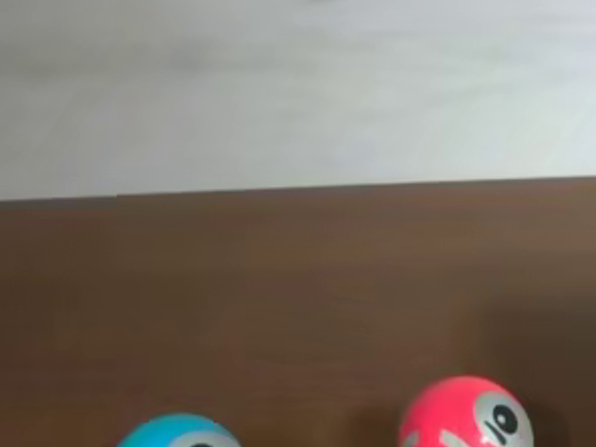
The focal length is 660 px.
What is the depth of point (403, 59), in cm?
56.7
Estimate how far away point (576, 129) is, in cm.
60.0
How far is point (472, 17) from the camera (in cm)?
54.9
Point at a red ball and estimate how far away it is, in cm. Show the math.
Position in the image: (466, 439)
Edges: (399, 443), (532, 443)
Size in pixels = 532 - 399 = 133 px
Actual size ~ 5.6 cm
Depth = focal length * actual size / size in pixels = 660 * 5.6 / 133 = 27.8 cm
